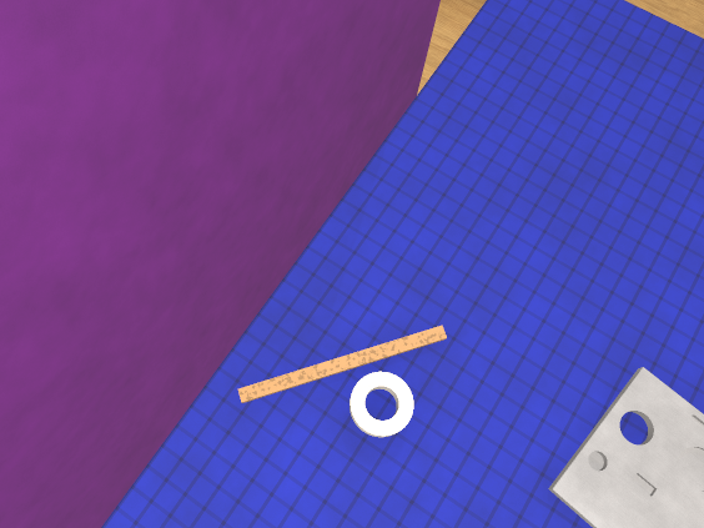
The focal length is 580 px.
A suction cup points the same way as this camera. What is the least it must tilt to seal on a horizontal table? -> about 20°
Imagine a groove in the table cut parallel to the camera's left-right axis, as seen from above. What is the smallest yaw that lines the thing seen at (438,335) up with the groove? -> about 18°
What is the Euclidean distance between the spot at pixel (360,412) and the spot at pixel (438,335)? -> about 4.4 inches
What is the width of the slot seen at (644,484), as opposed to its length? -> about 0.4 inches
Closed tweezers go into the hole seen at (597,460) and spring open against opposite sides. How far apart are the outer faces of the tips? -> about 0.7 inches
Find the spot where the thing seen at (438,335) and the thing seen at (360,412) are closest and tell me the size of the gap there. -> about 0.5 inches
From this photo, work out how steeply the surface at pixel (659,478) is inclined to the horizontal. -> about 1°
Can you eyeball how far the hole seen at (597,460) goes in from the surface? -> about 0.3 inches
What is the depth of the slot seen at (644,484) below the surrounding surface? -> about 0.2 inches
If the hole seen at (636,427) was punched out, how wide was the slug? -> about 1.3 inches
